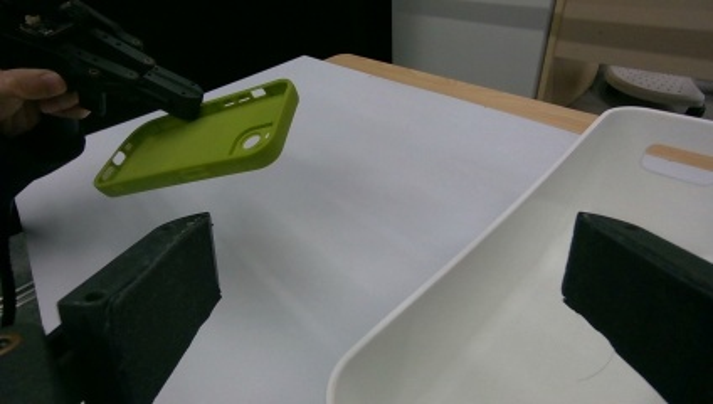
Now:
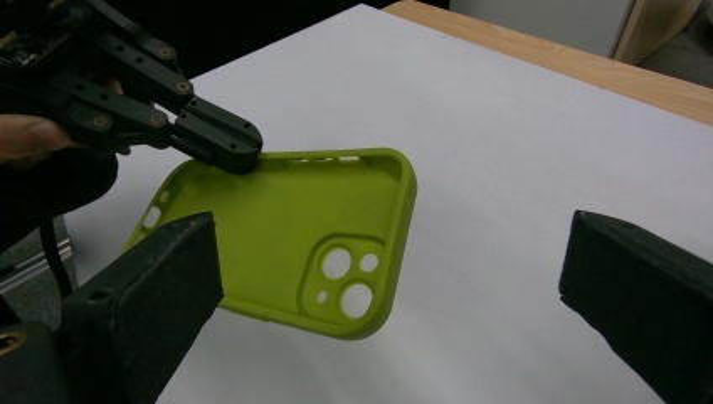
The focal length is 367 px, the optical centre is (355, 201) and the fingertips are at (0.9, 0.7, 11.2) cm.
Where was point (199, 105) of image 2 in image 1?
[160, 70]
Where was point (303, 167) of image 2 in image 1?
[230, 107]
